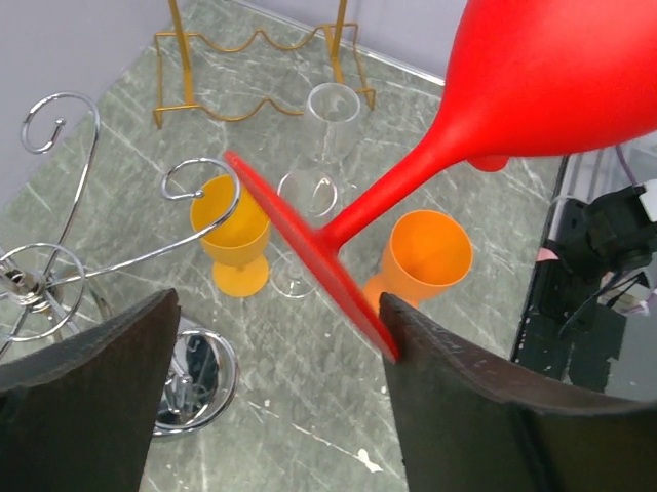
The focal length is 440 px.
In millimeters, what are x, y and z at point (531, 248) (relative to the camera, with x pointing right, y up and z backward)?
(291, -4, -660)

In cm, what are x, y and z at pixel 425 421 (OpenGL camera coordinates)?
(2.1, -3.8, -9.6)

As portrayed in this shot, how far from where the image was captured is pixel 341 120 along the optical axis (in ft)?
1.724

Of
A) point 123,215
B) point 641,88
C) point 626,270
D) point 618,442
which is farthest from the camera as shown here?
point 123,215

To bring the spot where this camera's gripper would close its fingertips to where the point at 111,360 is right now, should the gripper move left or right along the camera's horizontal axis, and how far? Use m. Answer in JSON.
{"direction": "left", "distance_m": 0.029}

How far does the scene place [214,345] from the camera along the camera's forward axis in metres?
0.533

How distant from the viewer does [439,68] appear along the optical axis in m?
0.816

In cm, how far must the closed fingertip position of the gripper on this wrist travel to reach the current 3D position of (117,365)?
6.2

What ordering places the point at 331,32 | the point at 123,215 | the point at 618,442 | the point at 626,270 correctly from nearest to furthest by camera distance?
1. the point at 618,442
2. the point at 626,270
3. the point at 123,215
4. the point at 331,32

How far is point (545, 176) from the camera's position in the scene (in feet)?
2.361

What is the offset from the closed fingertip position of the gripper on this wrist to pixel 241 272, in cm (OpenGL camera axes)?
(-9.8, -1.6, -43.2)

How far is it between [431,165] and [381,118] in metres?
0.629

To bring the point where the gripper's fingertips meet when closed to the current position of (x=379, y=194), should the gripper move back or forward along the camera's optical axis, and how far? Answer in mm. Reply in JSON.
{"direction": "back", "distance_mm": 19}

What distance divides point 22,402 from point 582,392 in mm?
86

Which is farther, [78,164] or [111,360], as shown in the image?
[78,164]

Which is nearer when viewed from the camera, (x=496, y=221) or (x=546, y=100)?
(x=546, y=100)

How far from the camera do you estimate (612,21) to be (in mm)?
113

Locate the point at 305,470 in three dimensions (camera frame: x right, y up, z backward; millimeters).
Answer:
(-27, -255, -498)

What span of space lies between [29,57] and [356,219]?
0.610m

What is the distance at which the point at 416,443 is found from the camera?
0.339ft

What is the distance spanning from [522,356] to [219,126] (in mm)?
541

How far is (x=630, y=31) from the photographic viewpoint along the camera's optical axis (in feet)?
0.371

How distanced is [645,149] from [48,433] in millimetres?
920

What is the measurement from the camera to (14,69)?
52.2 centimetres

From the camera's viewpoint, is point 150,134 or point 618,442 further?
point 150,134

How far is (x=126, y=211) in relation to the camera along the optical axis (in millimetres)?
602

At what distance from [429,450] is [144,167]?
636mm
